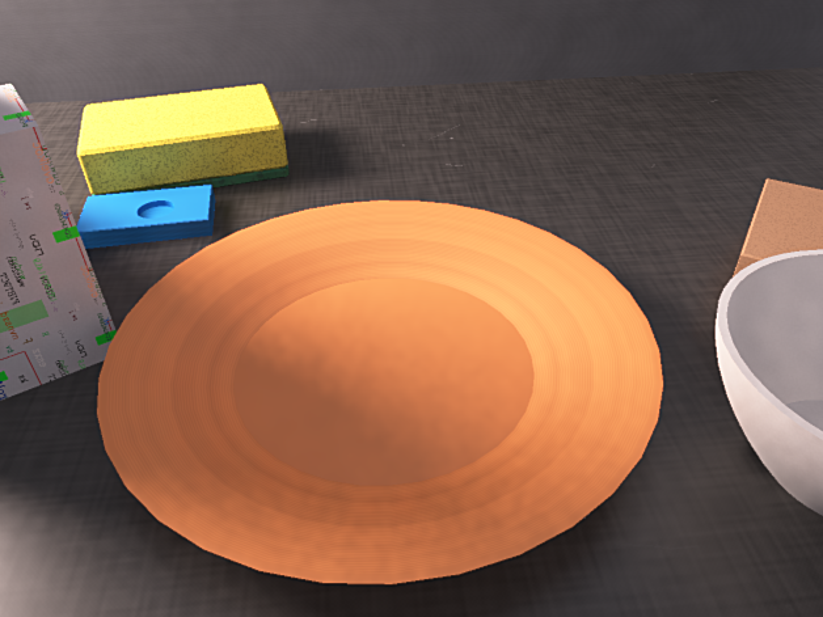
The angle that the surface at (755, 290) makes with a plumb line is 16°.
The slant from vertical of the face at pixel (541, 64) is 0°.
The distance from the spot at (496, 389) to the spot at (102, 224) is 22.8 cm.
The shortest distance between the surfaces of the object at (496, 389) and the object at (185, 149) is 8.0 cm.
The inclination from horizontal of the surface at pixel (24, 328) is 90°.
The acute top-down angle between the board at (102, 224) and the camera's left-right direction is 10°.
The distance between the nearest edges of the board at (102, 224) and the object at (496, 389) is 4.0 cm.
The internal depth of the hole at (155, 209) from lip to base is 0.4 cm.
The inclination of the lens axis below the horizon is 38°.
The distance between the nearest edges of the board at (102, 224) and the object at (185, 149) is 0.7 cm.
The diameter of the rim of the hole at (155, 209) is 2.0 cm.
